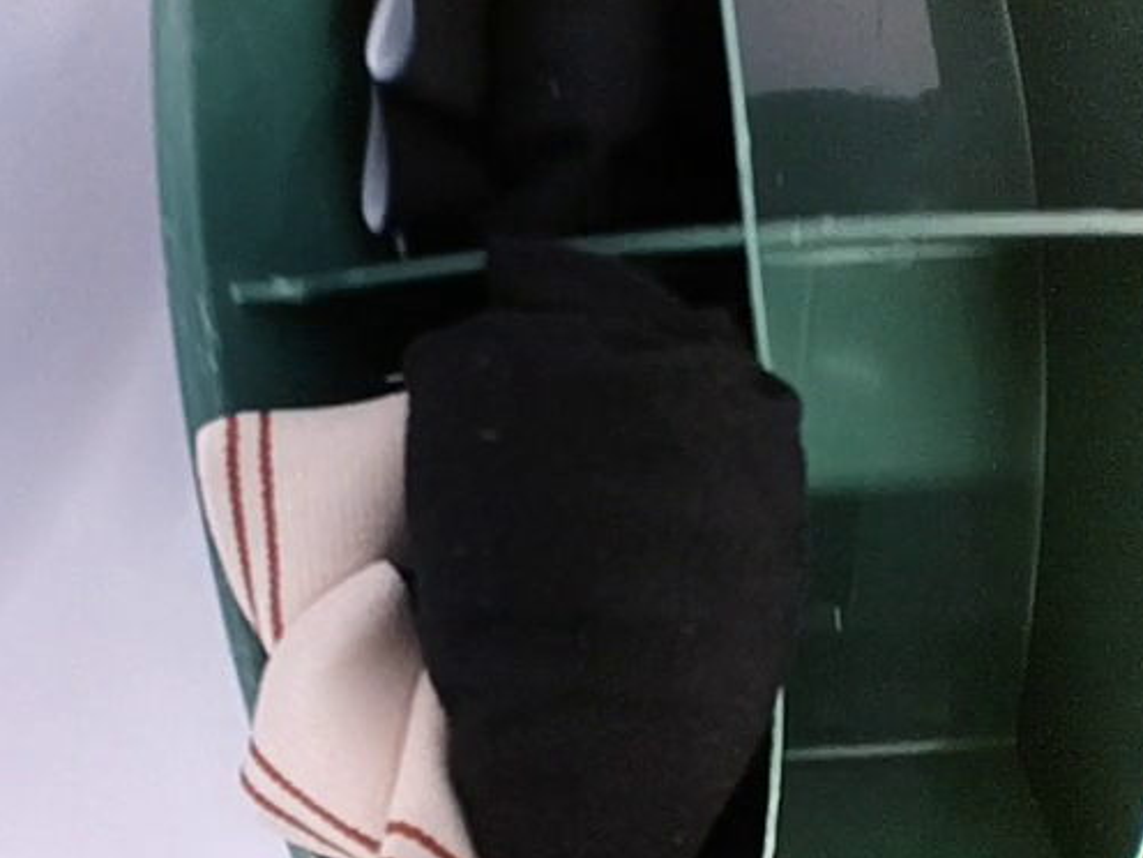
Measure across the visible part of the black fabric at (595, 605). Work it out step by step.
Physical size ≈ 4.2 cm
Opposite edges: (418, 605), (798, 605)
Size in pixels = 798 - 418 = 380 px
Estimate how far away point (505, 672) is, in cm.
7.6
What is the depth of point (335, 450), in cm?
8.7
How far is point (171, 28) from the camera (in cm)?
8.4
